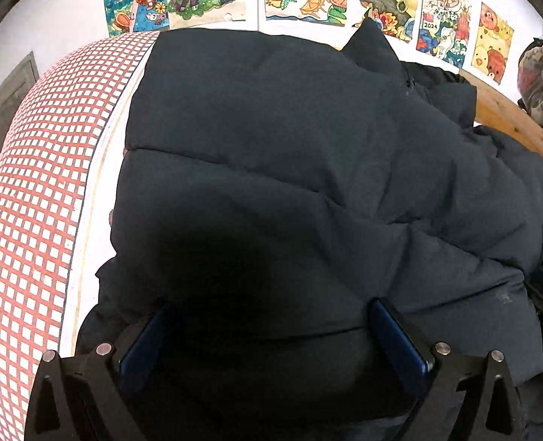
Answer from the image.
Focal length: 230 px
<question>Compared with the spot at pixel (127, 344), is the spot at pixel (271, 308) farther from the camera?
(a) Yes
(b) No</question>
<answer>(a) Yes</answer>
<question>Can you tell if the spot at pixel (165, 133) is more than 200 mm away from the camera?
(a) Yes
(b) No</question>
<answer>(b) No</answer>
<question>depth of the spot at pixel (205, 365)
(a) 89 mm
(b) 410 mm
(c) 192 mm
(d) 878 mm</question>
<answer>(a) 89 mm</answer>
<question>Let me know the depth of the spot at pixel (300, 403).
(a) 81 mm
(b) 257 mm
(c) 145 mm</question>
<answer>(a) 81 mm</answer>
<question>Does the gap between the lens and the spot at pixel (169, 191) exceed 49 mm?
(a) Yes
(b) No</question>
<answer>(a) Yes</answer>
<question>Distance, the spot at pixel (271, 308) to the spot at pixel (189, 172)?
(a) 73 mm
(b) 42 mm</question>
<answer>(a) 73 mm</answer>
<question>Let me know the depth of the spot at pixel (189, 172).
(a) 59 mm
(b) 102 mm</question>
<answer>(b) 102 mm</answer>
